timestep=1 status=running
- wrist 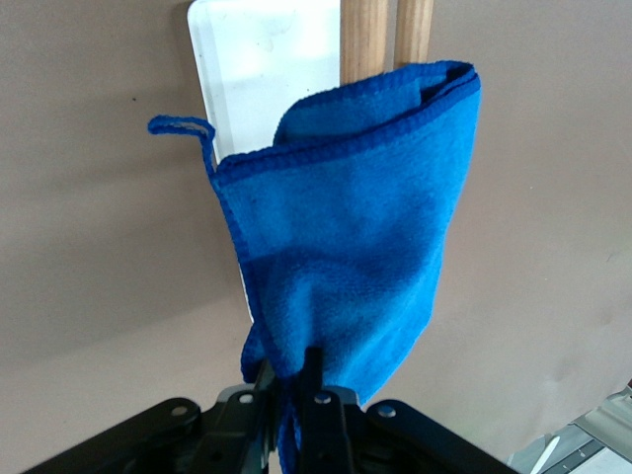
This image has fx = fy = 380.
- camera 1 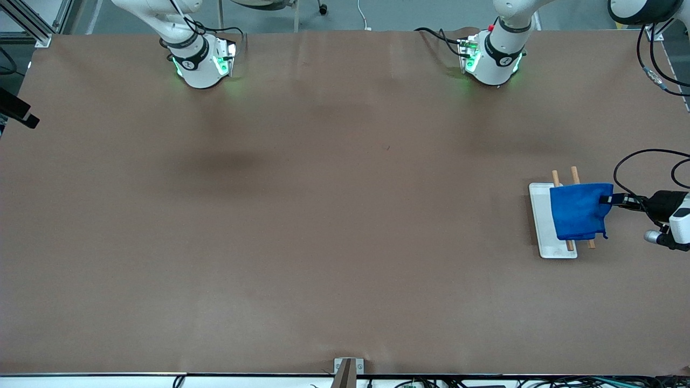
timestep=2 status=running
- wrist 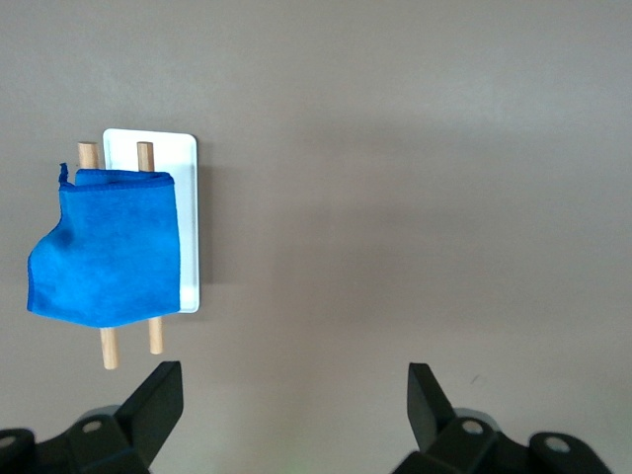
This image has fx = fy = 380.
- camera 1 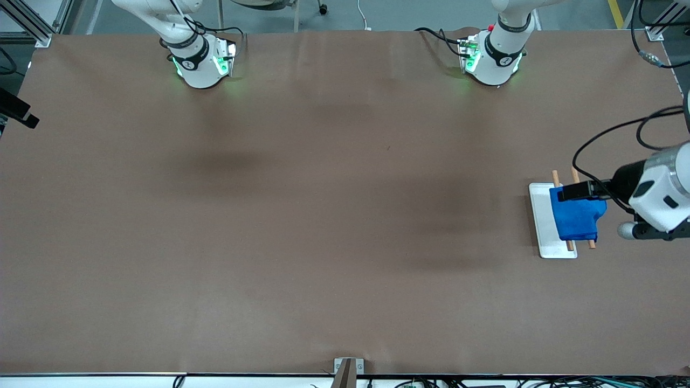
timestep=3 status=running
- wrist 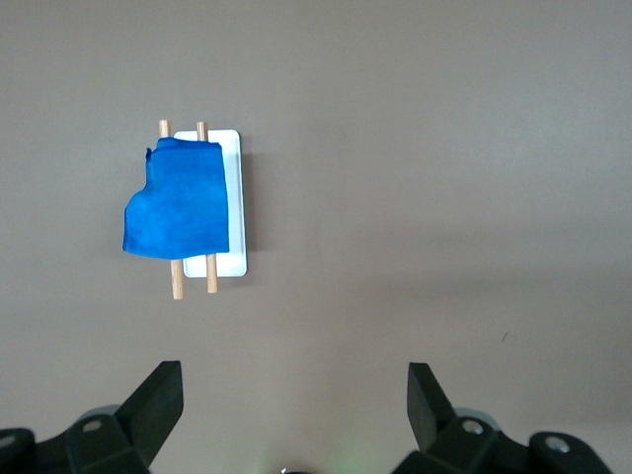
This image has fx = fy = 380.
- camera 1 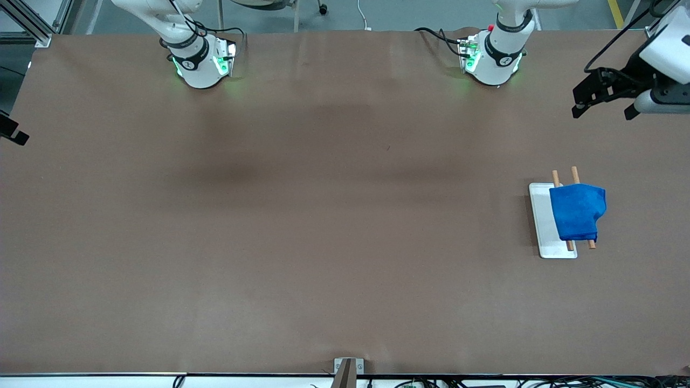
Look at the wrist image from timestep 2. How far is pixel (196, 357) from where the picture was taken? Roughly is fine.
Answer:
57 cm
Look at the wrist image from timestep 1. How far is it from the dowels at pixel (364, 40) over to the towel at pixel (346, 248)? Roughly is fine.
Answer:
7 cm
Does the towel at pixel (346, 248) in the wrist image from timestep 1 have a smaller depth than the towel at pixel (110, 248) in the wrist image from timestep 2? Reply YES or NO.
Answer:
YES
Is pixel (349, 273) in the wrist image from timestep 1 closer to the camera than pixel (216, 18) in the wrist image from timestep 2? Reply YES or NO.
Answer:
YES
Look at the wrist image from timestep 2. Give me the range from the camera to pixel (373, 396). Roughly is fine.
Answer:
63 cm
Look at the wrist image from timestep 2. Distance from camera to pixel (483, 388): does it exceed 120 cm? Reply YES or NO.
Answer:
NO
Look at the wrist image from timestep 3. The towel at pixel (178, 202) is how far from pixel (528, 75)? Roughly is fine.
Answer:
58 cm
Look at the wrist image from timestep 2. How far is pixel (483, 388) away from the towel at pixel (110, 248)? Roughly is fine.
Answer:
61 cm
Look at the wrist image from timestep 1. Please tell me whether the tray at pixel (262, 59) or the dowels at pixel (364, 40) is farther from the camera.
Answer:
The tray
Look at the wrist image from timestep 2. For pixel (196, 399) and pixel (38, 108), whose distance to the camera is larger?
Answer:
Pixel (196, 399)
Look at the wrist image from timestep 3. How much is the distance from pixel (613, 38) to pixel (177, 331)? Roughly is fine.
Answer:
87 cm
